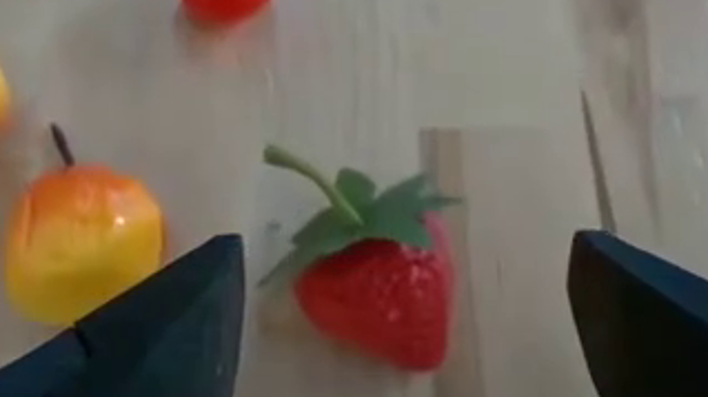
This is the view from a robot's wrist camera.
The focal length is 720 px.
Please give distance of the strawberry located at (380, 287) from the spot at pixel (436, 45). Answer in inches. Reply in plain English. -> Straight line: 3.0 inches.
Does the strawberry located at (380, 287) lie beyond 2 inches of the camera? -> Yes
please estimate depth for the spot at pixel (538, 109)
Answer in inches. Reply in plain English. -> Approximately 7.1 inches.
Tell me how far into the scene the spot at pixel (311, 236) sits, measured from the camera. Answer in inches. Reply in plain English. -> The depth is 5.5 inches.
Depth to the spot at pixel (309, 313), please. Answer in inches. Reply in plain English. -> 5.6 inches from the camera.
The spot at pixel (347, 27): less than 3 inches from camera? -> No
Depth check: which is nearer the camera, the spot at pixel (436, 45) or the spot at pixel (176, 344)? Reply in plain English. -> The spot at pixel (176, 344), it seems.
